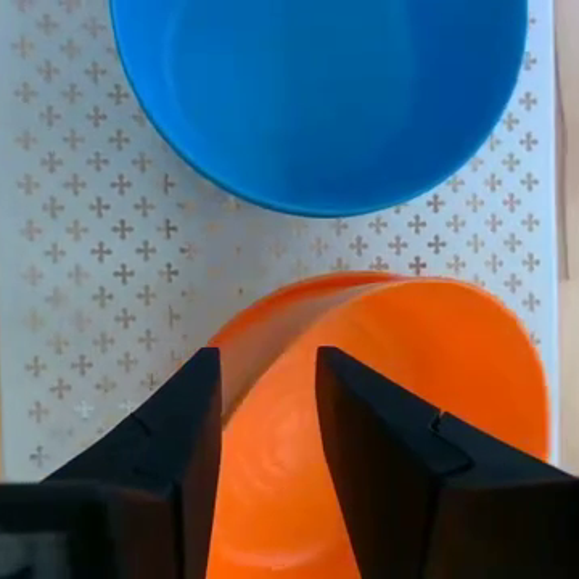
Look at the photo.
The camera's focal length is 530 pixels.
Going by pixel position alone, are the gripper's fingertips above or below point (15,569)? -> above
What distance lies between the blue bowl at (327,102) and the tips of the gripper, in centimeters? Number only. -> 11.5
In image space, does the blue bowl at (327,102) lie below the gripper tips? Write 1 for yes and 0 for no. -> 0
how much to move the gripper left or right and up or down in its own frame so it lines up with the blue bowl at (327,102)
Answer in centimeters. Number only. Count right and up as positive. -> 2.3, 5.2
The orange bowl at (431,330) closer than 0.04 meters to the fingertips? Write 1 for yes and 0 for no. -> 0
